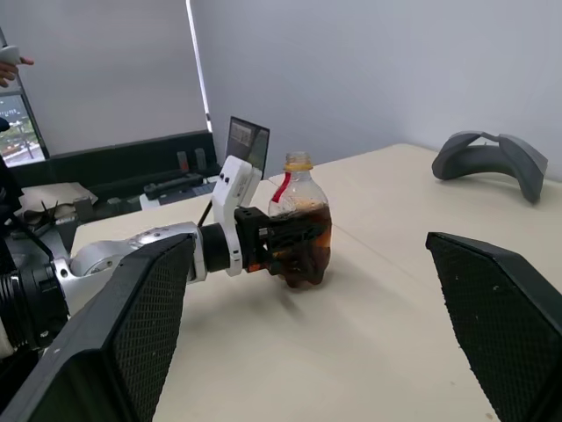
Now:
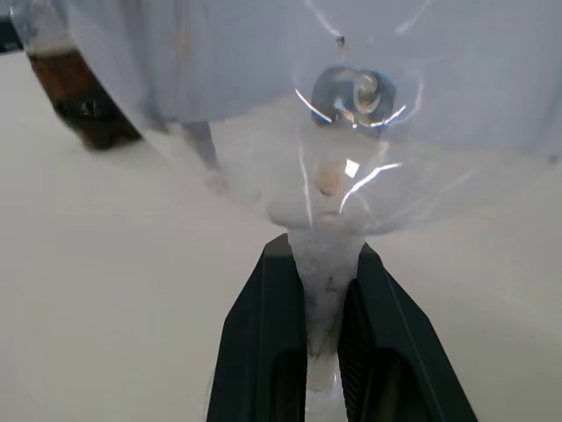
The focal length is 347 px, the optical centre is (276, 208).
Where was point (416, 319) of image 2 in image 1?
on the gripper
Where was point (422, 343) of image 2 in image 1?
on the gripper
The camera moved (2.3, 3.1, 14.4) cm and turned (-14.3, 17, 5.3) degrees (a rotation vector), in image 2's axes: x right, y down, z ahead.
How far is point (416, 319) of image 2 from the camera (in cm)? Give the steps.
In image 1: it moves with the camera, so can't triangulate
Depth ~ 6.4 cm
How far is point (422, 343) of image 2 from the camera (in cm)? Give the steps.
In image 1: it moves with the camera, so can't triangulate
Depth ~ 6.1 cm
